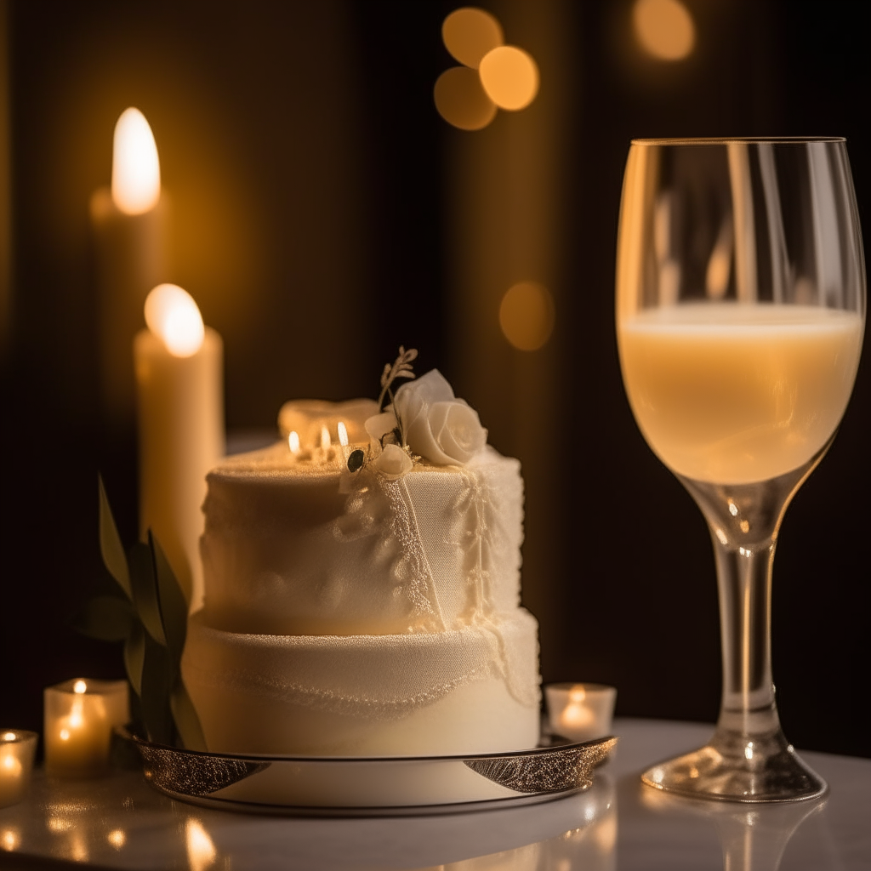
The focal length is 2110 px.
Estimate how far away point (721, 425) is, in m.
0.944
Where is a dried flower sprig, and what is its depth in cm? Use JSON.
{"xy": [385, 393], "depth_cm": 97.4}
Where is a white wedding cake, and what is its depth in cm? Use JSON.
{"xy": [367, 585], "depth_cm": 92.8}
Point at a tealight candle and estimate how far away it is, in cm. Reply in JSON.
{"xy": [82, 725], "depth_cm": 99.6}
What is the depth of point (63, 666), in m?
1.105
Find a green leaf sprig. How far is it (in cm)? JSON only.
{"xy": [145, 632], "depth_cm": 98.9}
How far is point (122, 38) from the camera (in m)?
1.145
